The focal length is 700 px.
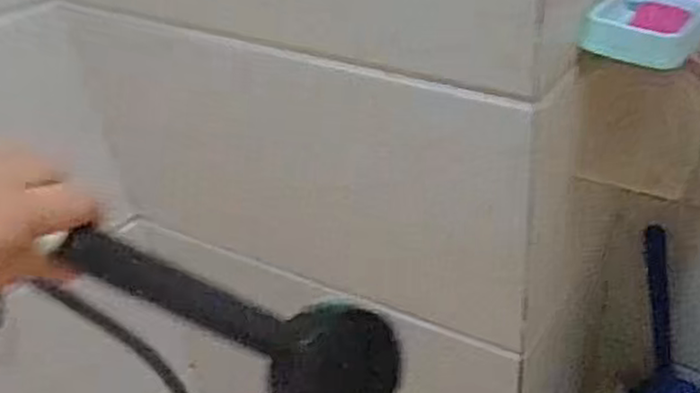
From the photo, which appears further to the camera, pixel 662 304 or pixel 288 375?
pixel 662 304

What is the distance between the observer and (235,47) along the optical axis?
0.94m

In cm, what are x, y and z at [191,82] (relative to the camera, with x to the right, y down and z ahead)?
(-19.0, -13.8, 94.2)

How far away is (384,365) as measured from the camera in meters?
0.46

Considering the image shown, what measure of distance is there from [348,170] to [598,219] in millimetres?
396

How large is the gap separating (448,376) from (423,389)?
0.05 m

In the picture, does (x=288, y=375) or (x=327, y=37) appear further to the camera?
(x=327, y=37)

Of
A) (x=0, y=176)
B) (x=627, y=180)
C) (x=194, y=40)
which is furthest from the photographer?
(x=194, y=40)

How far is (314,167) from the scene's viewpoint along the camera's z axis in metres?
0.98

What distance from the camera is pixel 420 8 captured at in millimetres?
935

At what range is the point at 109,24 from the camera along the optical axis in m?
0.89

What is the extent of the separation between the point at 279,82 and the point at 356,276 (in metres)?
0.28

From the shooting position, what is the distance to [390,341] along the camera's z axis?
0.46 metres

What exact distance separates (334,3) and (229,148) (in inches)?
9.23

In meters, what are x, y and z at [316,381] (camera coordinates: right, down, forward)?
(-0.020, 0.118, 0.447)

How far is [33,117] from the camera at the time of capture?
2.908ft

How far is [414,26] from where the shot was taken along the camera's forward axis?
0.94 m

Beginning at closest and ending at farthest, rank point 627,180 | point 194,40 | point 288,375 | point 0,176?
point 0,176, point 288,375, point 627,180, point 194,40

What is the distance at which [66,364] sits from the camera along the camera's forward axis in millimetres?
968

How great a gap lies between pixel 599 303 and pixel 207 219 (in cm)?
61.5

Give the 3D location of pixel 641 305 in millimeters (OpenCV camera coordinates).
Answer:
(448, 167, 1016)

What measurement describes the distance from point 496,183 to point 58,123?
521 mm
